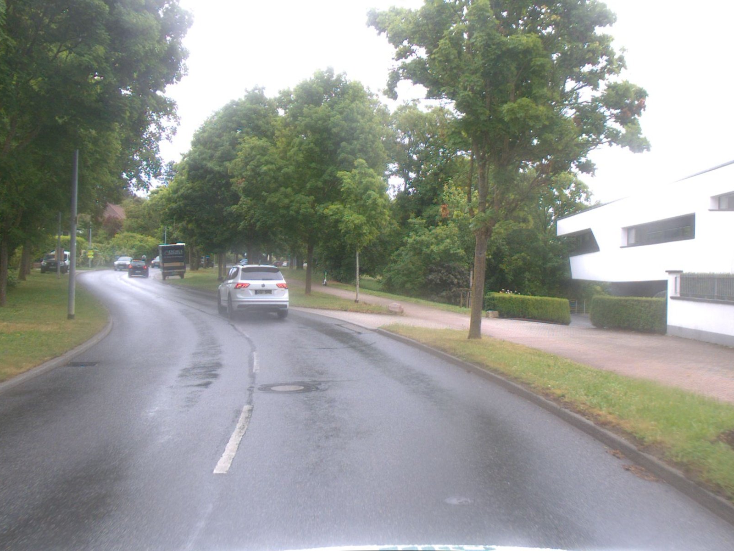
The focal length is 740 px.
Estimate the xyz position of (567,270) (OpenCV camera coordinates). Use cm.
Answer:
(1697, -42, 6210)

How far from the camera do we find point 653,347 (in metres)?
17.1

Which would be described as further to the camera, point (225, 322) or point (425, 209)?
point (425, 209)

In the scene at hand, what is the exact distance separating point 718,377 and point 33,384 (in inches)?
400

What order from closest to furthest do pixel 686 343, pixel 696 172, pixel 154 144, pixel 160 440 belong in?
pixel 160 440, pixel 686 343, pixel 696 172, pixel 154 144

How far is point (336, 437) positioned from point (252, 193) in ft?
99.6

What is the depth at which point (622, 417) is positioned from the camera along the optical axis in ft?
23.2

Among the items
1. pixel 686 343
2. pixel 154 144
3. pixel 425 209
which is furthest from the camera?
pixel 425 209

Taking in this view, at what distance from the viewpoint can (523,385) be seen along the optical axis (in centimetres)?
941

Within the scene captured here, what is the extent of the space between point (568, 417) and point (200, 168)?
129 ft

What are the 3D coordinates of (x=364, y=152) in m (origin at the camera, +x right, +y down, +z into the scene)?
(-0.14, -5.50, 34.68)

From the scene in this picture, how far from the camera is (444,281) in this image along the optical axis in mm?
52547

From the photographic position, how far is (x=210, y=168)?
4298 centimetres

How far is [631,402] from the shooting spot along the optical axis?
7643mm

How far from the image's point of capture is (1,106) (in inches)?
765

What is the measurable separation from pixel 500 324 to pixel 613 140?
1158 cm

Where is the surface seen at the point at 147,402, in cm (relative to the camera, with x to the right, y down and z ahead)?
(-261, 144, 894)

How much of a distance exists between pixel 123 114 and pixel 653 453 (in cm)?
1534

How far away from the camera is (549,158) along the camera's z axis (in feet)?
46.2

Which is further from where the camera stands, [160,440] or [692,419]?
[160,440]

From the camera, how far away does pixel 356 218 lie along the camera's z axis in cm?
3066

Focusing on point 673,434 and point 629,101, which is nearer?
point 673,434

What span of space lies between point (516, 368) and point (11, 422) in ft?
21.0
